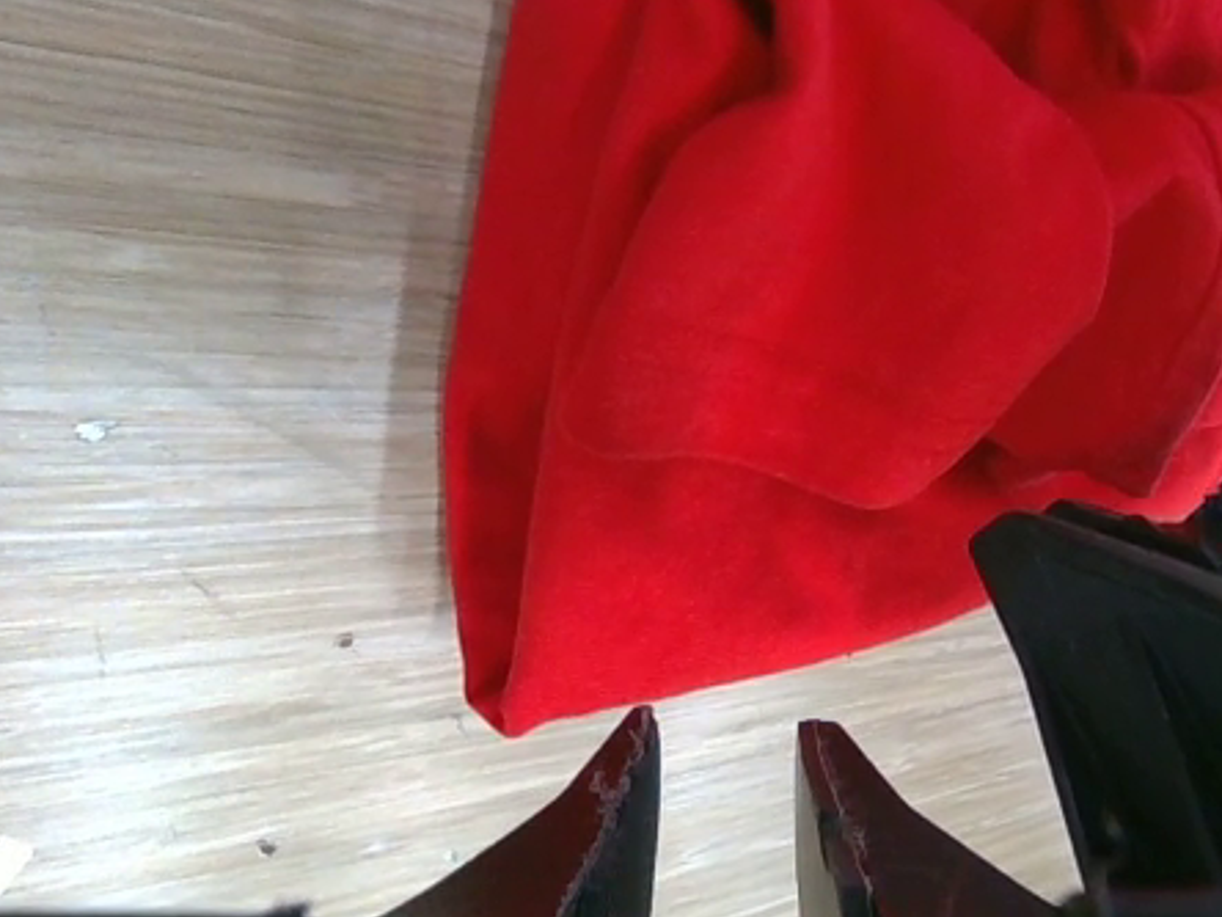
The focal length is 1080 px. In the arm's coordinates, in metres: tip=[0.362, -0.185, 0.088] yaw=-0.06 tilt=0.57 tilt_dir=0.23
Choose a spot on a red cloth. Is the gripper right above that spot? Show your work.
Red cloth: at (893, 235)
Where the gripper would land: (605, 568)
Error right in the image ≈ 0.044 m
Error up in the image ≈ 0.050 m
Image right, in the arm's axes = (cos(yaw), sin(yaw)) = (cos(-0.06), sin(-0.06)) = (0.998, -0.060)
Image up, in the arm's axes = (-sin(yaw), cos(yaw)) = (0.060, 0.998)
Move = error right × image right + error up × image up = 0.044 × (0.998, -0.060) + 0.050 × (0.060, 0.998) = (0.047, 0.047) m
Target = tip + move = (0.362, -0.185) + (0.047, 0.047) = (0.409, -0.138) m
Distance to move = √(0.047² + 0.047²) = 0.066 m
Lined up (within 0.02 m)? 0.066 ≥ 0.02, so no
